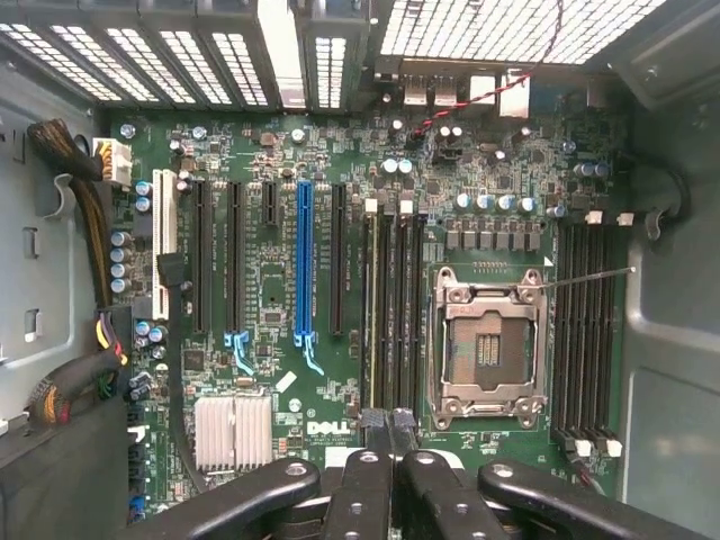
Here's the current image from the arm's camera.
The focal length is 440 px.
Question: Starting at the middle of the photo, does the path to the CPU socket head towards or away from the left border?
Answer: away from

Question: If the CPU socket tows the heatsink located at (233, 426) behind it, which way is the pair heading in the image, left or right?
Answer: right

